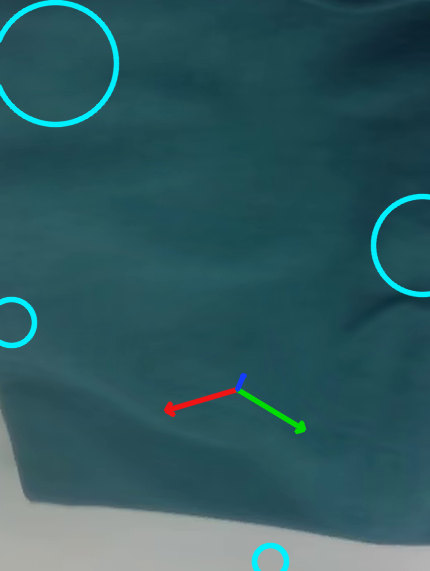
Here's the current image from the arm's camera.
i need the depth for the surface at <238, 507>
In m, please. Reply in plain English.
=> It's about 0.392 m away.
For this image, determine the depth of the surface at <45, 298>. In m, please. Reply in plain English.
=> About 0.314 m from the camera.
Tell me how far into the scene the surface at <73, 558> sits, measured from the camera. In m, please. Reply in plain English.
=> Roughly 0.481 m from the viewpoint.
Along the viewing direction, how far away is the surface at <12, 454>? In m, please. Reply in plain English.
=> About 0.405 m.
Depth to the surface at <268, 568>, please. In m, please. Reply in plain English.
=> Approximately 0.476 m.
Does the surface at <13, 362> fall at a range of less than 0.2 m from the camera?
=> No.
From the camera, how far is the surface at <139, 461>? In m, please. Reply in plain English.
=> Looks like 0.384 m.
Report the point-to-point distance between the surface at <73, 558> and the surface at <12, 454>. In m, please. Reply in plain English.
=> Just about 0.106 m.
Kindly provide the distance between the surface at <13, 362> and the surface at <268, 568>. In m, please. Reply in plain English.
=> Around 0.210 m.
